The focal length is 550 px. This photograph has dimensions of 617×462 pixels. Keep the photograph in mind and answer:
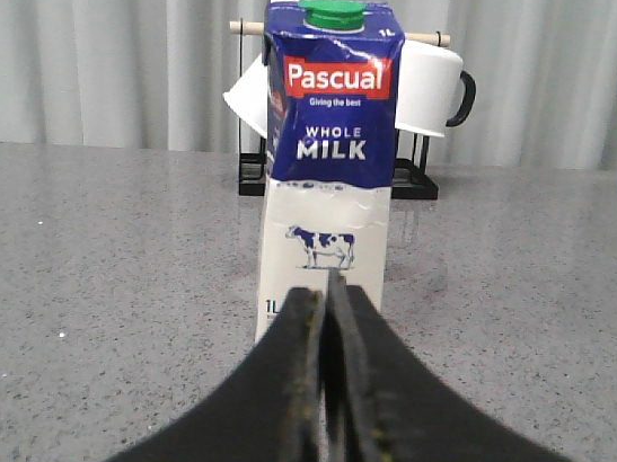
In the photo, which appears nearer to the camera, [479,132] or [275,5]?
[275,5]

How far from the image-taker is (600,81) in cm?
74.5

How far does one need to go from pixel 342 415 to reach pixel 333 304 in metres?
0.020

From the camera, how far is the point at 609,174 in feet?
2.591

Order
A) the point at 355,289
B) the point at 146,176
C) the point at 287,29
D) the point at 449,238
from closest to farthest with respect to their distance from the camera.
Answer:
the point at 355,289
the point at 287,29
the point at 449,238
the point at 146,176

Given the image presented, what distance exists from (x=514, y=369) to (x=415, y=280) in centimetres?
11.7

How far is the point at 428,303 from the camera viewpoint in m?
0.412

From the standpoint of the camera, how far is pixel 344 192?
0.302m

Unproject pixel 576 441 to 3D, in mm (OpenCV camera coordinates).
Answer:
(138, 107, 291)

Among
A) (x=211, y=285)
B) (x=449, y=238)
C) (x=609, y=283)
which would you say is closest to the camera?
(x=211, y=285)

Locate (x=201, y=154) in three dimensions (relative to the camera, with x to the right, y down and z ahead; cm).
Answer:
(-14.6, -10.4, 75.8)

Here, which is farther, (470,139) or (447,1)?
(470,139)

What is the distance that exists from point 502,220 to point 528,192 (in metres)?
0.125

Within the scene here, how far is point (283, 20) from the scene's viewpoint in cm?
28.8

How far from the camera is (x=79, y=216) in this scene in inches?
20.81

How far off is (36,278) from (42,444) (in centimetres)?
17.5

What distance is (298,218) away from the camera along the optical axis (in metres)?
0.306

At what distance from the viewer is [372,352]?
0.085 m

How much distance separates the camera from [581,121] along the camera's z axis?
0.773m

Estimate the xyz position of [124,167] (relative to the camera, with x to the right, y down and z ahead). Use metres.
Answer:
(-0.224, -0.078, 0.683)

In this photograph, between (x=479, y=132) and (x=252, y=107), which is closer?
(x=252, y=107)

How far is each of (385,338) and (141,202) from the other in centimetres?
51.7

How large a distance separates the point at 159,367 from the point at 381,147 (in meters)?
0.178
